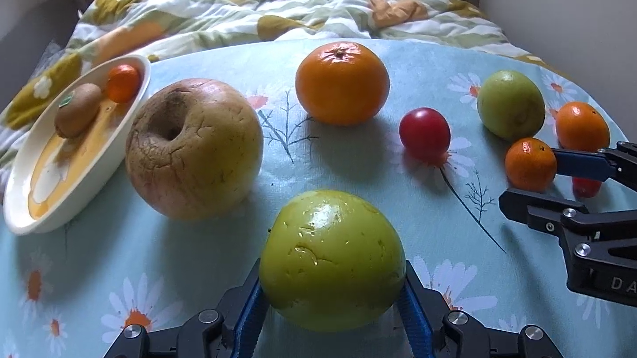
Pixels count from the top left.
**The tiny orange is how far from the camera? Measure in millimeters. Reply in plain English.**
The tiny orange lies at roughly 167 mm from the camera.

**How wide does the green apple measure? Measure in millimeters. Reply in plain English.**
The physical width of the green apple comes out to 49 mm.

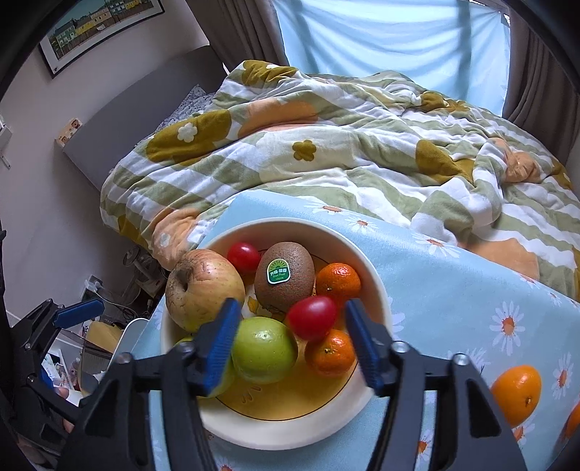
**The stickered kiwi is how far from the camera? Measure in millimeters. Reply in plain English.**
The stickered kiwi lies at roughly 166 mm from the camera.

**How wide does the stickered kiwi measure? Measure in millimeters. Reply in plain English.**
The physical width of the stickered kiwi comes out to 47 mm.

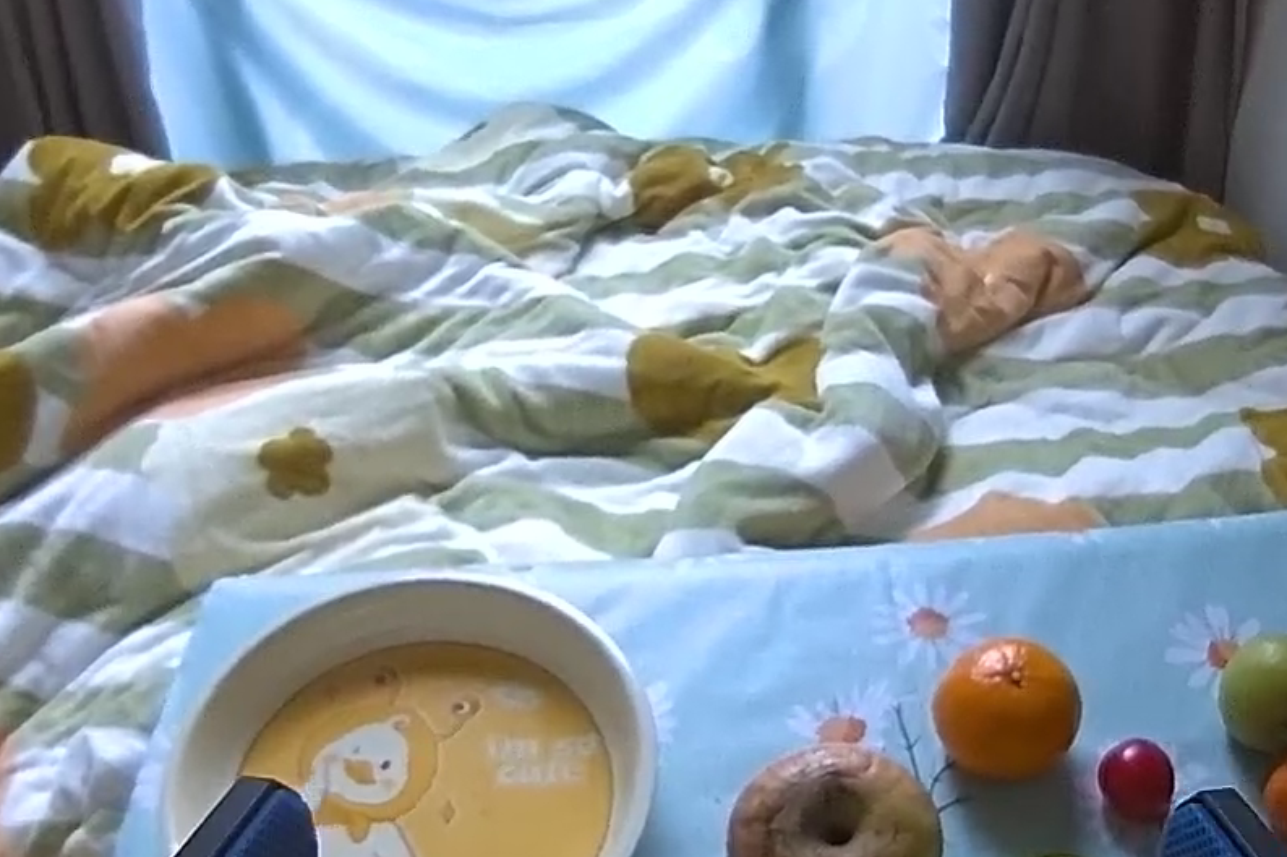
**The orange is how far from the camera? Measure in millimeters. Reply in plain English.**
The orange lies at roughly 358 mm from the camera.

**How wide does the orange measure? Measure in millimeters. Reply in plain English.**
The physical width of the orange comes out to 57 mm.

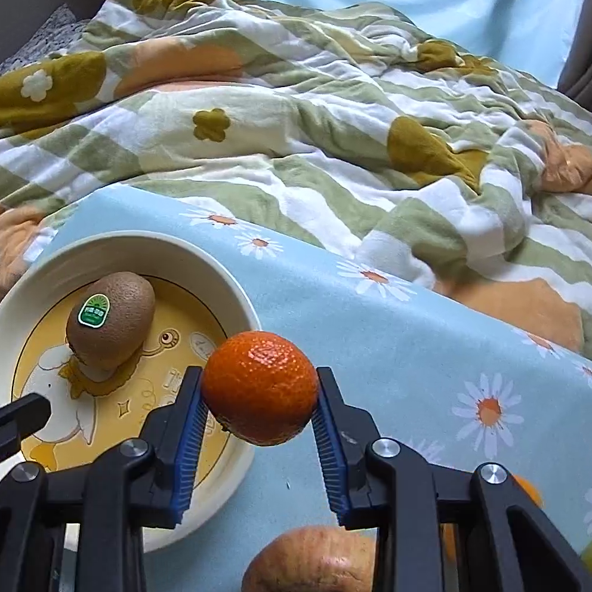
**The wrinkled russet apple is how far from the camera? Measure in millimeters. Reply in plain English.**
The wrinkled russet apple lies at roughly 105 mm from the camera.

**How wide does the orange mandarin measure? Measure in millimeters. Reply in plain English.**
The physical width of the orange mandarin comes out to 35 mm.

